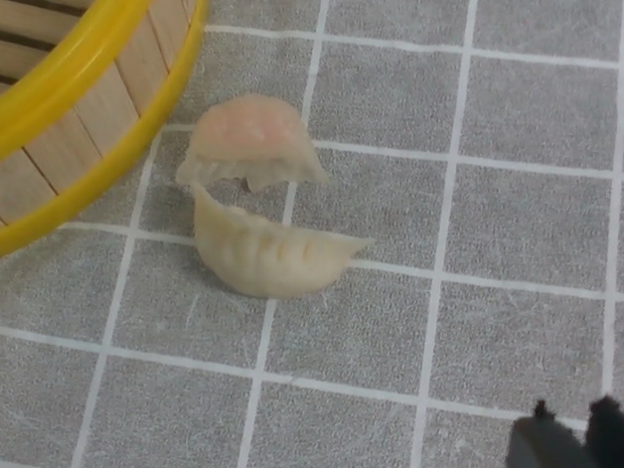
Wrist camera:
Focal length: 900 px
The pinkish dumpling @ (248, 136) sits 28cm from the camera.
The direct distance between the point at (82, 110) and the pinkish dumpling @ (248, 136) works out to 5cm.
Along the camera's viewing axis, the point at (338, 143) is 30cm out.
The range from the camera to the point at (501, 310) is 27cm.
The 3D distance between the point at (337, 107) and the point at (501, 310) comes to 9cm.
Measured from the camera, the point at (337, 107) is 30cm away.
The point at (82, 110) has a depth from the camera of 26cm.
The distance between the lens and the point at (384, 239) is 29cm.
